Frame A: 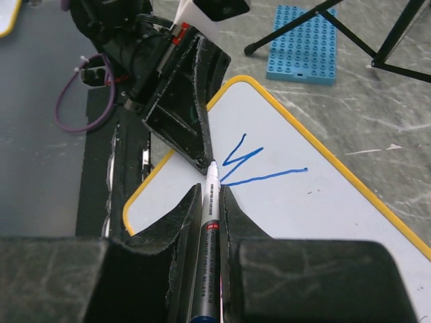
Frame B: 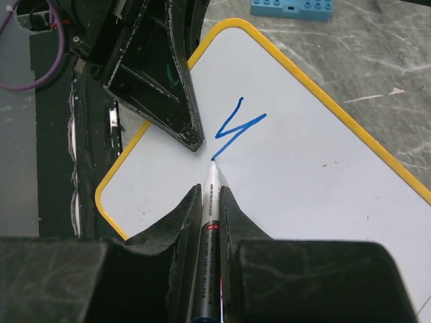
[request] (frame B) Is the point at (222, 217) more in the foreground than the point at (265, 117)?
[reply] yep
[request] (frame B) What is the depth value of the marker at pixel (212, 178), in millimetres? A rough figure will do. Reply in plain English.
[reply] I'd estimate 168 mm.
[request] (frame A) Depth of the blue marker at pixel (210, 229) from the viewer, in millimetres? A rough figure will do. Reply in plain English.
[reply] I'd say 118 mm.
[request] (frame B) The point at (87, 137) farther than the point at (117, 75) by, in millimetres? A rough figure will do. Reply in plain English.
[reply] My estimate is 191 mm.
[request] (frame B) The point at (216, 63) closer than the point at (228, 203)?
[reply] nope
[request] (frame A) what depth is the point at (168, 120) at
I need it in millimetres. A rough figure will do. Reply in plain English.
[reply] It's about 257 mm away.
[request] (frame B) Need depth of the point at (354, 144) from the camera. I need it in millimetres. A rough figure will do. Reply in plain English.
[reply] Estimated at 165 mm.
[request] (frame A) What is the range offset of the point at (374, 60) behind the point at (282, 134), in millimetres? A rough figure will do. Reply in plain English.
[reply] That's about 268 mm.
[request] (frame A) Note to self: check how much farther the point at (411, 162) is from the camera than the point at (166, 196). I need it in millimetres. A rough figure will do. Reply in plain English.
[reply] About 161 mm further away.
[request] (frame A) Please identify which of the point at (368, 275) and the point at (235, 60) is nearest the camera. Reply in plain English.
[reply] The point at (368, 275), I think.
